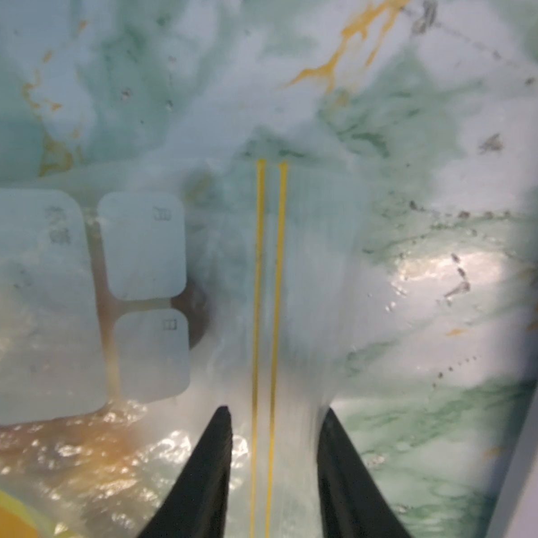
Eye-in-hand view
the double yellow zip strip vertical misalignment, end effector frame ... 7 cm up
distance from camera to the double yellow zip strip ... 7 cm
